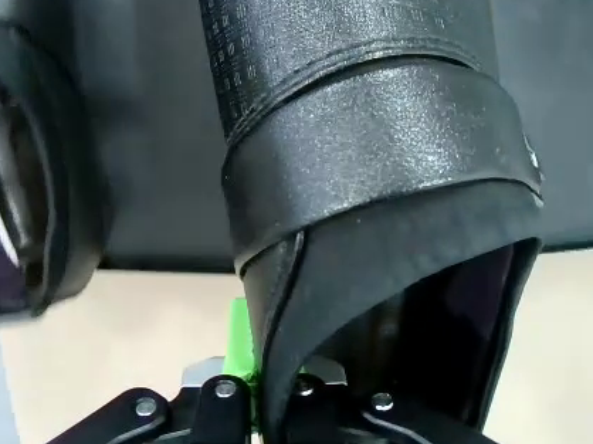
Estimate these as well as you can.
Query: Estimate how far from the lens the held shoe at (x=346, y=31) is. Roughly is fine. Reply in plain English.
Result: 4 inches from the camera.
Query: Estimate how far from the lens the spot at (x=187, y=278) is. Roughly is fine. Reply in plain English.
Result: Looks like 14 inches.
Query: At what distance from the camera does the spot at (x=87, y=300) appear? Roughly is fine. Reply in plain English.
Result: 13 inches, roughly.
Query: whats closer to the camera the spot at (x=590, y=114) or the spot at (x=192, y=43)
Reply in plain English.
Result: It looks like the spot at (x=192, y=43) is nearer.
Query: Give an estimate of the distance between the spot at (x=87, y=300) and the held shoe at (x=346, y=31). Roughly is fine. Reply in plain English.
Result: I'd say 12 inches.
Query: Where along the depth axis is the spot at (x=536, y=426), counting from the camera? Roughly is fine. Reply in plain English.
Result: I'd estimate 16 inches.
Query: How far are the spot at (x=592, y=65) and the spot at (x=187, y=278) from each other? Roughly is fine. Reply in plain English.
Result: That's roughly 12 inches.
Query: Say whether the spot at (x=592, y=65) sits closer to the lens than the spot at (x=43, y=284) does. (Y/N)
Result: N
